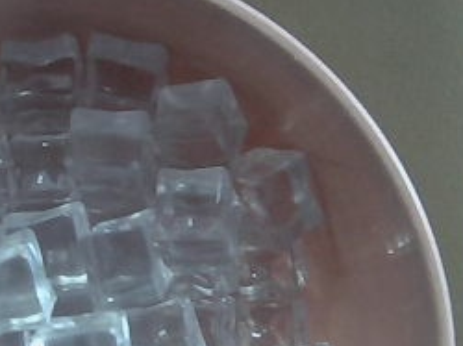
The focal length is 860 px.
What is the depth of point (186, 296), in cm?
24.7
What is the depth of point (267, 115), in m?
0.238
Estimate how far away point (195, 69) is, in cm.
24.1
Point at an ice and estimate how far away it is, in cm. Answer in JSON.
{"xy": [199, 126], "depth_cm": 24.2}
